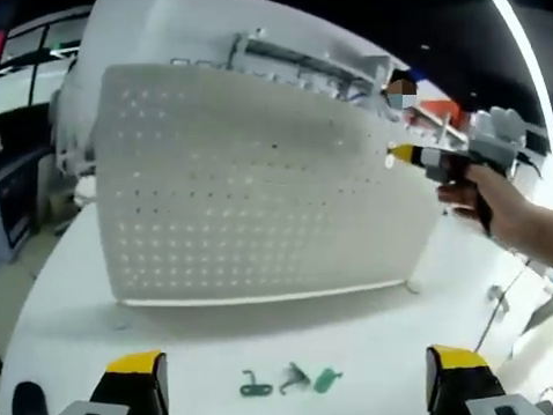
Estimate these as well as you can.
Find the distance between the pegboard at (256, 186) and the camera. -> Around 13.8 inches.
Camera-to-spot at (325, 328) range? -> Somewhere near 15.7 inches.
From the pegboard at (256, 186), how far is the spot at (325, 328)? -> Roughly 11.0 inches.
What's the depth of the spot at (201, 323) in this frame? -> About 14.2 inches.
